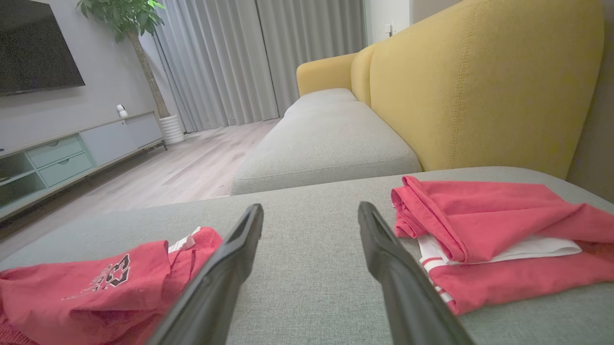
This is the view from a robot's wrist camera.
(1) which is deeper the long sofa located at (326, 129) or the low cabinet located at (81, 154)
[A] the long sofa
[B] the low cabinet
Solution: [B]
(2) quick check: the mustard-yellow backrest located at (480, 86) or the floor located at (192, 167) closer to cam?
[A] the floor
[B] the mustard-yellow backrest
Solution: [B]
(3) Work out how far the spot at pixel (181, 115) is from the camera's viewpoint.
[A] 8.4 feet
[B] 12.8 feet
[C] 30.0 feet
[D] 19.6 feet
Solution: [B]
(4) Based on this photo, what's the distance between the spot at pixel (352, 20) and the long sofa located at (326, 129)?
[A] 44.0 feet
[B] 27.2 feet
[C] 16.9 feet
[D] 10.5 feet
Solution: [D]
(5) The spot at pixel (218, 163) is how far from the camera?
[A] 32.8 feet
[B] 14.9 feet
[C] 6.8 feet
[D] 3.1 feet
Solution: [C]
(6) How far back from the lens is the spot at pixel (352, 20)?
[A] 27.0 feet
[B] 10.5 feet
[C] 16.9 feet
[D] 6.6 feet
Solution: [B]
